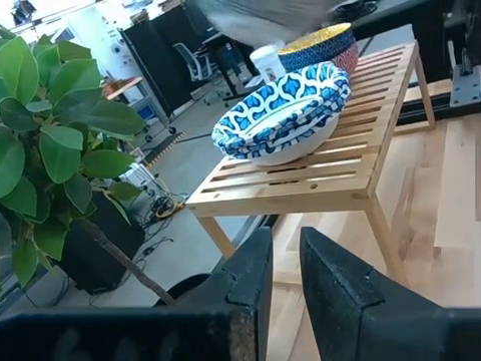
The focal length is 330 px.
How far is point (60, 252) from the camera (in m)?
0.225
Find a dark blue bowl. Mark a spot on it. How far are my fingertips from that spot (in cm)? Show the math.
Where the fingertips would meet: pixel (286, 240), depth ≈ 11.0 cm
Dark blue bowl: pixel (321, 45), depth ≈ 45.6 cm
Ahead = object depth - fingertip depth = 45.6 - 11.0 = 34.6 cm
Right of the fingertips ≈ 8.1 cm
Down from the fingertips ≈ -21.3 cm
Distance = √(ahead² + right² + down²) = √(34.6² + 8.1² + (-21.3)²) = 41.4 cm
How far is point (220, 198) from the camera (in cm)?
40.8
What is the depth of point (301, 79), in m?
0.454
